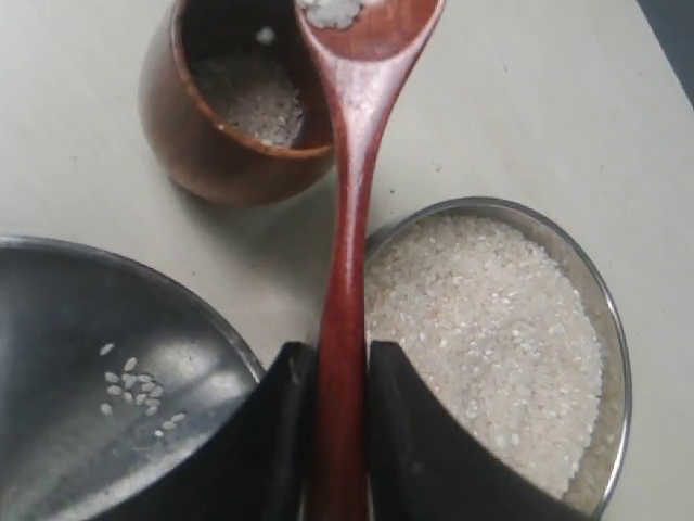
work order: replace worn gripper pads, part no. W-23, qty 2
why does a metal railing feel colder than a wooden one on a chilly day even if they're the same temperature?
metal conducts heat away from your hand faster than wood does.
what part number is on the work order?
the part number is W-23.
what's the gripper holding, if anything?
a reddish-brown spoon
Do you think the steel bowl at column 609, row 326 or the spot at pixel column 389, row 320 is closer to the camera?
In the comparison between the steel bowl at column 609, row 326 and the spot at pixel column 389, row 320, the closer to the camera is the spot at pixel column 389, row 320.
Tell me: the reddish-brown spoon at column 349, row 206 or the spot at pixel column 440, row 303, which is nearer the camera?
Out of the reddish-brown spoon at column 349, row 206 and the spot at pixel column 440, row 303, closest to the camera is the reddish-brown spoon at column 349, row 206.
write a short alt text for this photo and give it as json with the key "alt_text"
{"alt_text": "a gripper's view of a reddish-brown spoon above a table with a cup and two metal bowls, with white grains in each"}
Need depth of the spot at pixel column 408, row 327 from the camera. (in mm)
The depth at the spot at pixel column 408, row 327 is 186 millimeters.
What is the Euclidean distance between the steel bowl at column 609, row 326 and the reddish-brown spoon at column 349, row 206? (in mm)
The real-world distance between the steel bowl at column 609, row 326 and the reddish-brown spoon at column 349, row 206 is approximately 159 millimeters.
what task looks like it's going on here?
scooping and moving white grains
